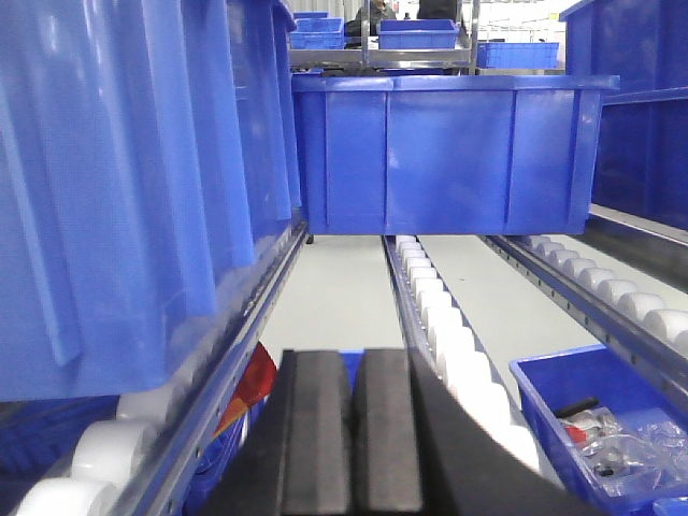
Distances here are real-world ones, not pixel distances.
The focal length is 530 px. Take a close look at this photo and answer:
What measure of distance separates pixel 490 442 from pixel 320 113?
0.536 m

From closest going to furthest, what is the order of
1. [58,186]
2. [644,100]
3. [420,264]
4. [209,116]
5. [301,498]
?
[301,498], [58,186], [209,116], [420,264], [644,100]

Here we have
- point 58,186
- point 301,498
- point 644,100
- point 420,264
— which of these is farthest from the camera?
point 644,100

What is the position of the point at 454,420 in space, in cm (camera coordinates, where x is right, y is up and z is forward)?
(1.7, -2.8, 8.5)

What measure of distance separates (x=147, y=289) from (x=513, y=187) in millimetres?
472

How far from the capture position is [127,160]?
189 millimetres

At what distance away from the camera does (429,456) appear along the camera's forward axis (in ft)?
0.256

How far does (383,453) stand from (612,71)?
2.622ft

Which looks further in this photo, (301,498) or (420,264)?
(420,264)

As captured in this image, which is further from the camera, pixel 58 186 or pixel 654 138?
pixel 654 138

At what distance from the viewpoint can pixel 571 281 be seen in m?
0.489

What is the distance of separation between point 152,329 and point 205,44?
0.136 meters

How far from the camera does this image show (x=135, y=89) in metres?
0.193

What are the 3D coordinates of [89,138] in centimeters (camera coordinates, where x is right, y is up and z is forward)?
(-8.5, 3.5, 17.9)

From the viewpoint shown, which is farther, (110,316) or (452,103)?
(452,103)

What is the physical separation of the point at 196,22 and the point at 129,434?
18.7 cm

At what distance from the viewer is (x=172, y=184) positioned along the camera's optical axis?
0.691 feet

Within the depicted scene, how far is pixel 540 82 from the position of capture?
55.2 centimetres

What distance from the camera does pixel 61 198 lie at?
0.608 feet

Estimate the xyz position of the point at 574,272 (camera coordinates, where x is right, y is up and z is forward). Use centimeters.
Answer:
(21.4, -2.9, 49.9)

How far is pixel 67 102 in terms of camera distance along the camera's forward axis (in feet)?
0.579

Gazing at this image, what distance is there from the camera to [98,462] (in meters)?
0.225

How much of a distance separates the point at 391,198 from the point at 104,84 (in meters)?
0.448
